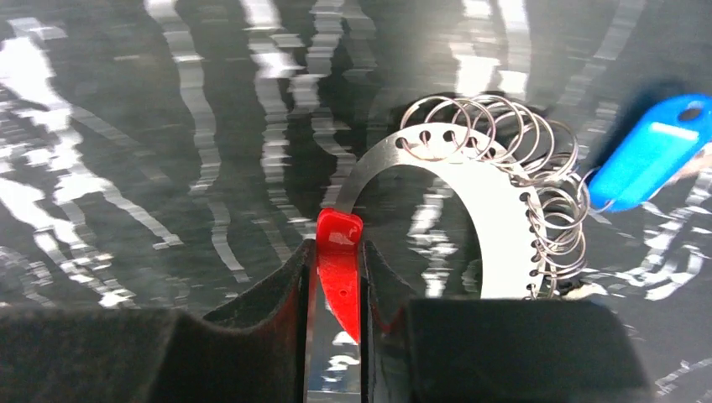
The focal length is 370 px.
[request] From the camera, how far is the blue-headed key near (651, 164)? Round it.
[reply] 12 centimetres
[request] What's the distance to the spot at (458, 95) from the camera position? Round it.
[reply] 12 centimetres
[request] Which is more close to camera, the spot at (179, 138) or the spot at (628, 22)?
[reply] the spot at (628, 22)
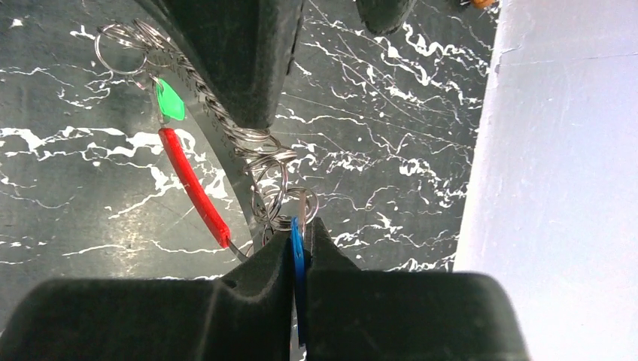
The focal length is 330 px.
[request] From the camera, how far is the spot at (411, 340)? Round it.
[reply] 3 centimetres
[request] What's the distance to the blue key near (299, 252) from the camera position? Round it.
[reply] 10 centimetres
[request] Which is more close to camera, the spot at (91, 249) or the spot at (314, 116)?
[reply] the spot at (91, 249)
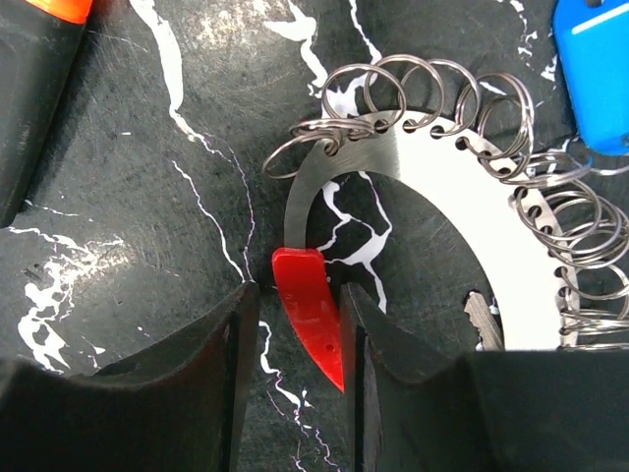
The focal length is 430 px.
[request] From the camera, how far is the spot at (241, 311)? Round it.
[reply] 11 centimetres
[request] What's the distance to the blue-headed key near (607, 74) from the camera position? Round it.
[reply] 11 centimetres
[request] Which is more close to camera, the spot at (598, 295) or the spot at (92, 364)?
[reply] the spot at (598, 295)
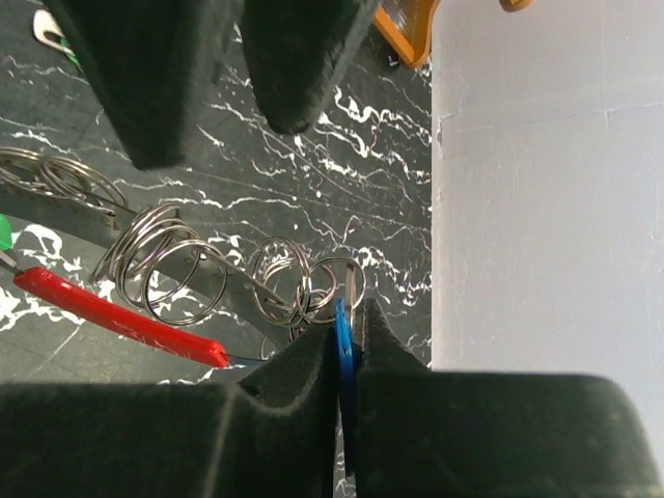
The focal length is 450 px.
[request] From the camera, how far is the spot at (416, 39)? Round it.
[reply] 58 centimetres
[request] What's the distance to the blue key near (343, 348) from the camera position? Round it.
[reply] 10 centimetres
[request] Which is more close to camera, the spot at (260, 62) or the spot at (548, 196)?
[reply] the spot at (260, 62)
